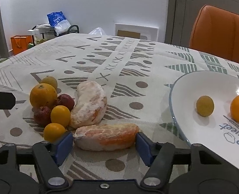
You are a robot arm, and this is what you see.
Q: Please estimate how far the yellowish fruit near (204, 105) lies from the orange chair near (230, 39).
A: 24.1 inches.
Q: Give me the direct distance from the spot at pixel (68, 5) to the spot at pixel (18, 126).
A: 75.8 inches.
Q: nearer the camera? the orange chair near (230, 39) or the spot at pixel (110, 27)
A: The orange chair near (230, 39).
